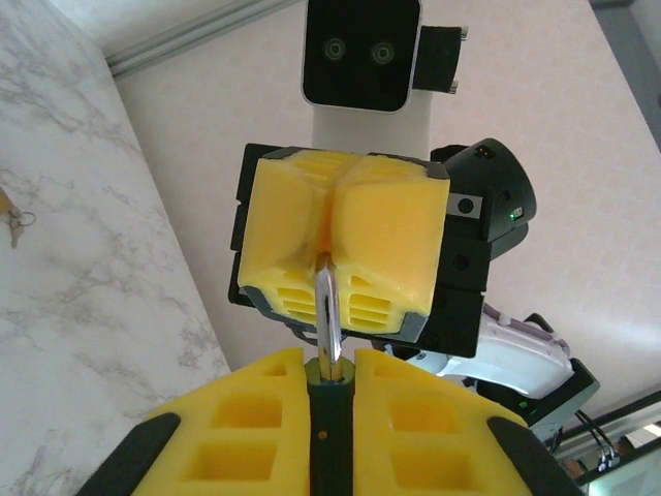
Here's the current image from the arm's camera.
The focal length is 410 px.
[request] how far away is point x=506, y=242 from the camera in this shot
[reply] Around 9.8 in.
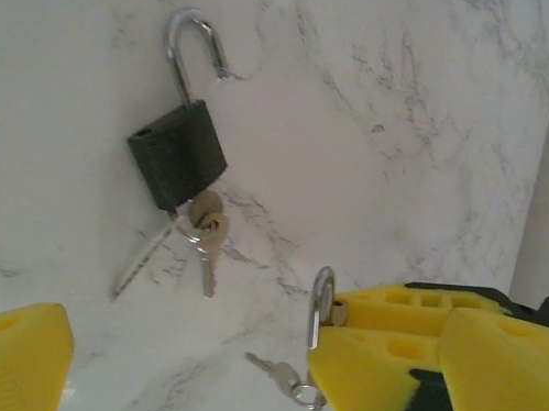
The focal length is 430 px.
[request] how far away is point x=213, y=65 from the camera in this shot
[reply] Around 6.4 in.
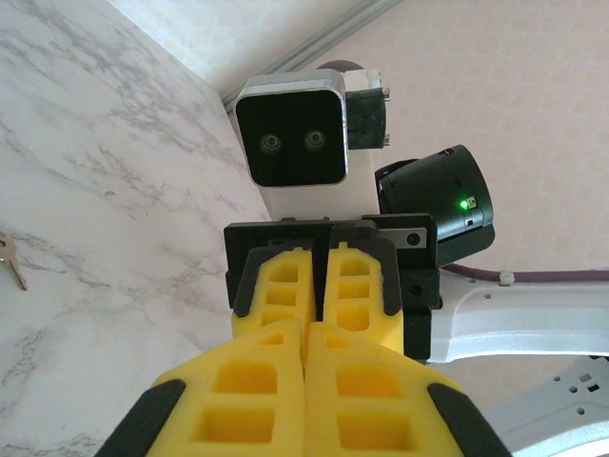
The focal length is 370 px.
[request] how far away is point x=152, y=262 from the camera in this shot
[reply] Around 15.3 in.
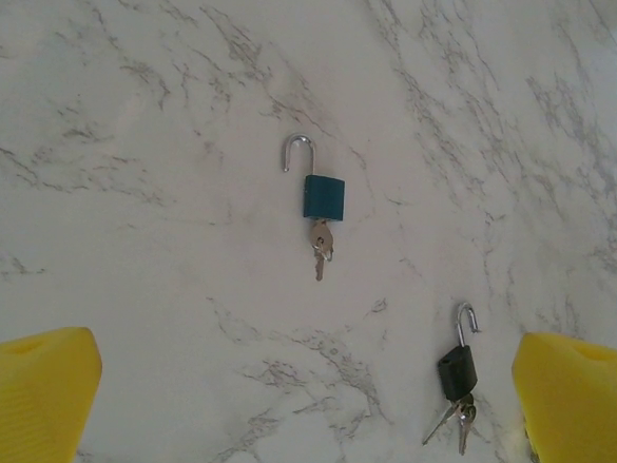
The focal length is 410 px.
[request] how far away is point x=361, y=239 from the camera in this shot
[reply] Around 10.4 in.
